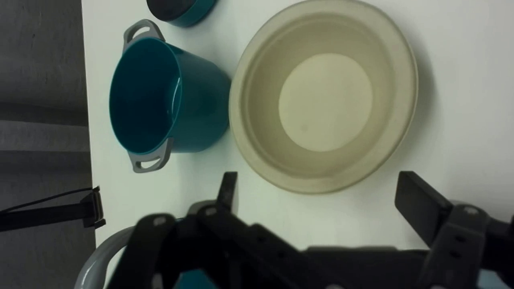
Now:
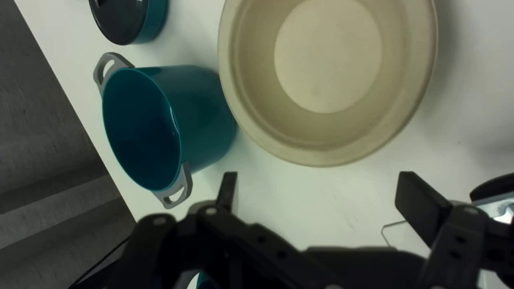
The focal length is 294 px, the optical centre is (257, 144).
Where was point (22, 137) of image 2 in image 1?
[20, 57]
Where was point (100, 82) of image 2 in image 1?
[127, 41]
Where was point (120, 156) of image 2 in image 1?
[113, 110]
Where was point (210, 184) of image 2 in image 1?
[180, 170]
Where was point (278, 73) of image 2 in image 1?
[280, 100]
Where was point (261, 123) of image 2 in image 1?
[249, 133]
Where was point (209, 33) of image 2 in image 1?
[238, 44]
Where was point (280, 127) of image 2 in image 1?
[263, 143]
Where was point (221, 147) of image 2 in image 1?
[205, 141]
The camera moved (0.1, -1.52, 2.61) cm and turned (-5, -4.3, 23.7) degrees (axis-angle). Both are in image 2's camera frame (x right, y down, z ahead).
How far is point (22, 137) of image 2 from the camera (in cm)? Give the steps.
In image 1: (20, 57)
Lens distortion: small
With the camera's turn undone = (20, 57) rotated by (5, 4.3, -23.7) degrees = (32, 130)
Disparity in x = 32 - 22 = 10 px
Pixels from centre = 32 - 257 = -225 px
Depth = (focal length * move right - pixels from centre * move ahead) / disparity = (294 * 0.1 - (-225) * 2.61) / 10 = (29.4 - (-587.25)) / 10 = 616.65 / 10 = 61.7 cm
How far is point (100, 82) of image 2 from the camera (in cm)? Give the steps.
In image 1: (127, 41)
Lens distortion: small
With the camera's turn undone = (127, 41) rotated by (5, 4.3, -23.7) degrees = (114, 73)
Disparity in x = 114 - 100 = 14 px
Pixels from centre = 114 - 257 = -143 px
Depth = (focal length * move right - pixels from centre * move ahead) / disparity = (294 * 0.1 - (-143) * 2.61) / 14 = (29.4 - (-373.23)) / 14 = 402.63 / 14 = 28.8 cm
